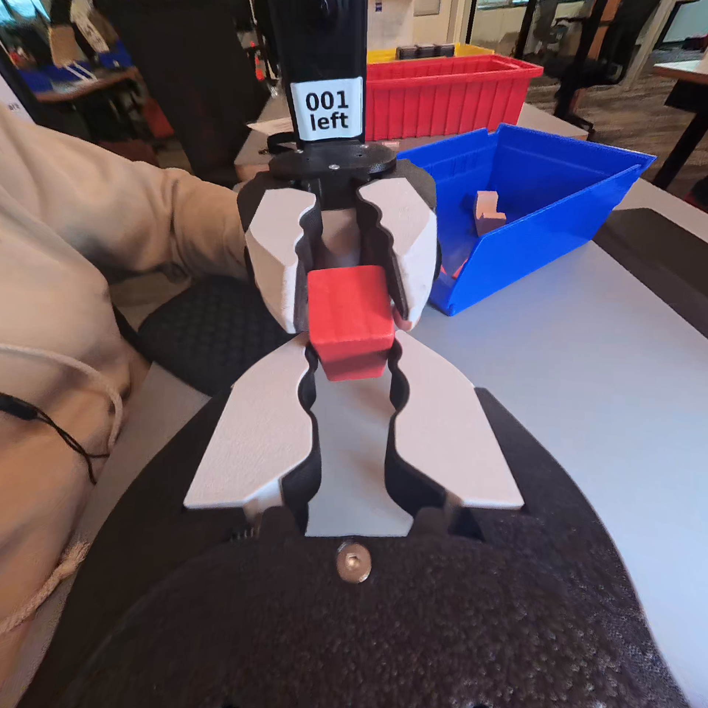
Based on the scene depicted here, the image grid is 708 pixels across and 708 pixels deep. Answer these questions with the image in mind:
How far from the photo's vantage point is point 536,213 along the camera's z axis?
267mm

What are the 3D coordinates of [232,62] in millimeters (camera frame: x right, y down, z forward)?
(-415, -996, 1013)

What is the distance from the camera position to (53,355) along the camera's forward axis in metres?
0.214

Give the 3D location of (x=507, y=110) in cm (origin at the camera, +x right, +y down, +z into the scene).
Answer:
(33.5, -53.0, 64.6)

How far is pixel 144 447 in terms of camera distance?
0.816 ft

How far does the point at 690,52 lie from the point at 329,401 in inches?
286.67

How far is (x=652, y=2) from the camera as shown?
211.5cm

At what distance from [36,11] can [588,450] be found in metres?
5.529

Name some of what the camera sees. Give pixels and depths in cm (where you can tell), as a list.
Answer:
- black chair seat [214, 329]: 30.9 cm
- plain wooden block [489, 211]
- blue bin [556, 238]: 33.5 cm
- white table [537, 364]: 28.3 cm
- red bin [441, 99]: 62.3 cm

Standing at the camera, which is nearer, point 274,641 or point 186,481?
point 274,641

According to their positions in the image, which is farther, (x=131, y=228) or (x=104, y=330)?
(x=131, y=228)

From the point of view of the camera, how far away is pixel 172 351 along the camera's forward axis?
0.292 meters

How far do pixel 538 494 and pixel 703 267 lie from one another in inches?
20.06

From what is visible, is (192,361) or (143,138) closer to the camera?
(192,361)

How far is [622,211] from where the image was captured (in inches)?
18.14

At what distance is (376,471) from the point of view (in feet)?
0.742

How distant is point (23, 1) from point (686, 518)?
6.861 meters

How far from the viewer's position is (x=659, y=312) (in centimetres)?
31.8
